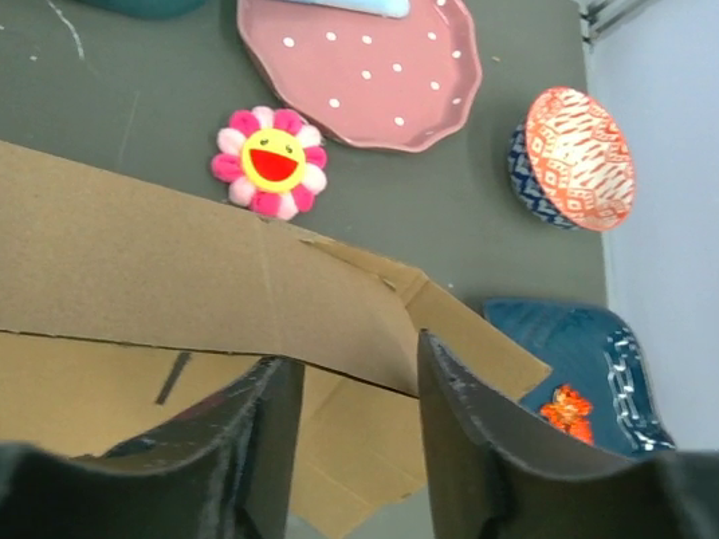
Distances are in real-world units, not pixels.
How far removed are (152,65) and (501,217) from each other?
0.273 metres

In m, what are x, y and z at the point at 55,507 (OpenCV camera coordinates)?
(-0.021, 0.016, 0.036)

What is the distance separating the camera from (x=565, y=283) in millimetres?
440

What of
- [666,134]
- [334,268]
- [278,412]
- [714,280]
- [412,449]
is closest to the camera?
[278,412]

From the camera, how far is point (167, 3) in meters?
0.309

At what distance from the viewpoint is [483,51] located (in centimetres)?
45.4

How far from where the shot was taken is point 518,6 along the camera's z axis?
19.30 inches

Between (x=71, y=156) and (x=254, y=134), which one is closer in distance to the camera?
(x=71, y=156)

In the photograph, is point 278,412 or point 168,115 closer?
point 278,412

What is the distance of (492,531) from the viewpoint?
0.203 ft

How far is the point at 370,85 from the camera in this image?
14.92 inches

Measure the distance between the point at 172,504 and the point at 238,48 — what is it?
1.141ft

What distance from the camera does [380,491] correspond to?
0.261 meters

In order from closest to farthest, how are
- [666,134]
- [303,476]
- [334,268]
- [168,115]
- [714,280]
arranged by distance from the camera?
[334,268] → [303,476] → [168,115] → [714,280] → [666,134]

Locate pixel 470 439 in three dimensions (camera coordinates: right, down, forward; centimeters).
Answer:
(1.6, 2.5, 7.7)

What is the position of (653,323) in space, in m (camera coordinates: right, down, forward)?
(0.266, 0.049, 0.464)

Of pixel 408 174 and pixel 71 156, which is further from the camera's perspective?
pixel 408 174

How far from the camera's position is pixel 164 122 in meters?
0.315

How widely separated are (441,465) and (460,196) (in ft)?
1.073

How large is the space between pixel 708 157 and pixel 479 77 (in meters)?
0.219

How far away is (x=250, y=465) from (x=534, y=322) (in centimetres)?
33.3

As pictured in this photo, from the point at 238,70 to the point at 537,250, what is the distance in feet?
0.881

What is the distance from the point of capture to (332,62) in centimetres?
36.7
